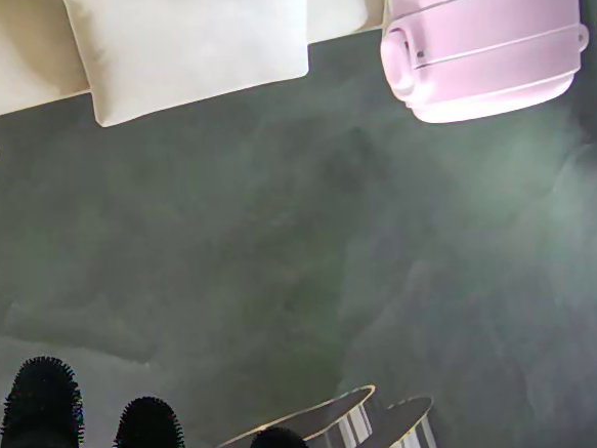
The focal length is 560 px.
**Question:** Which is the closer of the two, the surface at 103,188 or the surface at 263,231?
**Answer:** Depth-wise, of the surface at 103,188 and the surface at 263,231, the nearer is the surface at 103,188.

**Question:** How much distance separates the camera from the surface at 532,94, in mm?
**Answer:** The camera sees the surface at 532,94 at a depth of 247 millimetres.

**Question:** how far away is the surface at 261,236 from the camera in this shot
In mm, please.
**Answer:** The surface at 261,236 is at a depth of 766 millimetres.

**Question:** Next: depth of the surface at 530,228 minus depth of the surface at 190,111. In mm, please.
**Answer:** The depth gap between the surface at 190,111 and the farther surface at 530,228 is 377 millimetres.

**Question:** How far is the surface at 198,204 from the surface at 190,111, in mm?
**Answer:** The surface at 198,204 and the surface at 190,111 are 115 millimetres apart.

**Question:** distance from camera to the surface at 198,204, in mm?
**Answer:** The depth at the surface at 198,204 is 706 millimetres.

